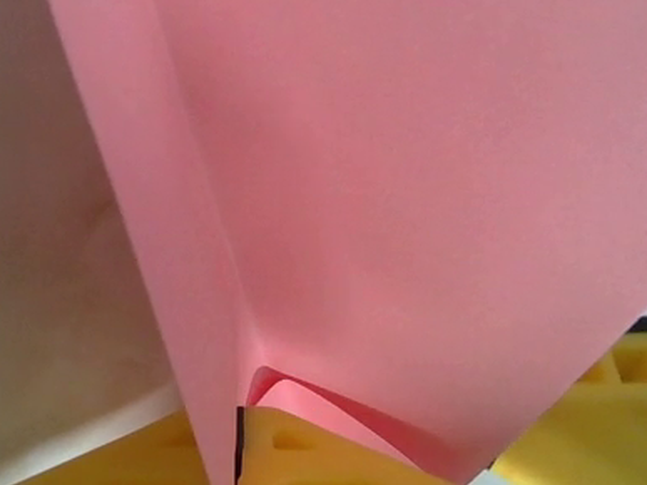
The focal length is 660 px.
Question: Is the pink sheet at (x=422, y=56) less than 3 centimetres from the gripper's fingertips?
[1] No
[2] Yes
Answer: 1

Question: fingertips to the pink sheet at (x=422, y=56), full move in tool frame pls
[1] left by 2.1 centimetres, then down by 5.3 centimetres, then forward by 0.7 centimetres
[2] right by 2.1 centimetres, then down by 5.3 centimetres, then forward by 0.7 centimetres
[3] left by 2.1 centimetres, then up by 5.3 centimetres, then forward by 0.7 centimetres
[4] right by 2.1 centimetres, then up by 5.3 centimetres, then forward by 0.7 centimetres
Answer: 4

